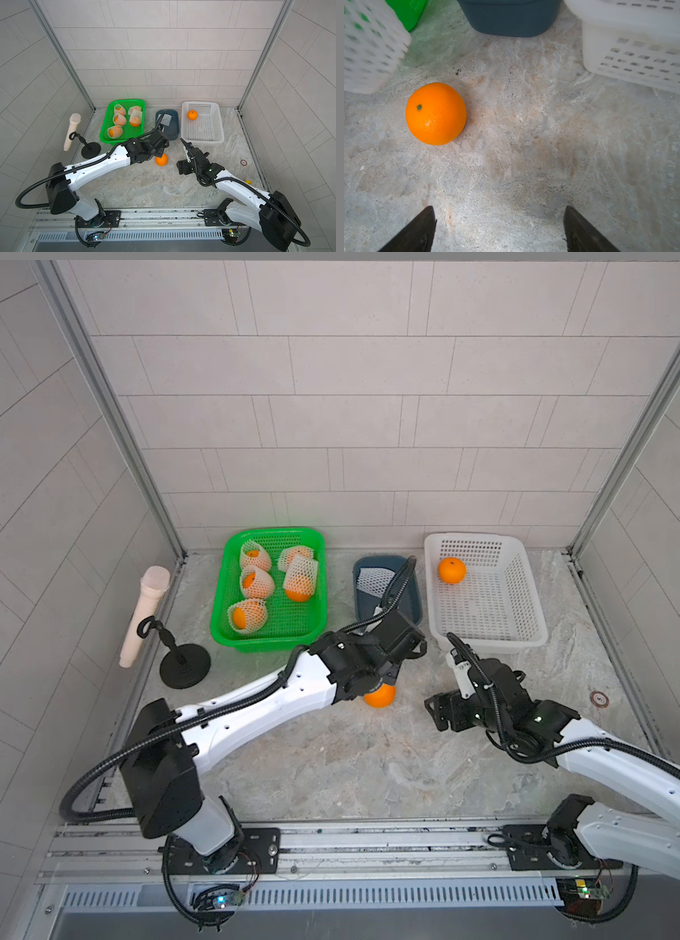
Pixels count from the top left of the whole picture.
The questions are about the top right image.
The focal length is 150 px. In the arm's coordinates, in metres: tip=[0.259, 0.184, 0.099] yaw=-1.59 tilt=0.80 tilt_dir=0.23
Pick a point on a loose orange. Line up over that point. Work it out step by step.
Loose orange: pixel (435, 114)
Spot straight below the gripper: (517, 196)
Gap right in the picture ≈ -0.084 m
Gap up in the picture ≈ 0.085 m
Picture right, in the arm's axes = (cos(yaw), sin(yaw)) = (cos(-1.59), sin(-1.59)) = (-0.019, -1.000)
Picture up, in the arm's axes = (-sin(yaw), cos(yaw)) = (1.000, -0.019)
Move = gap right · picture right + gap up · picture up = -0.084 · (-0.019, -1.000) + 0.085 · (1.000, -0.019) = (0.087, 0.082) m
Goal = tip + move = (0.259, 0.184) + (0.087, 0.082) = (0.346, 0.266) m
Distance to move = √(0.087² + 0.082²) = 0.120 m
Already lined up (within 0.02 m)? 0.120 ≥ 0.02, so no
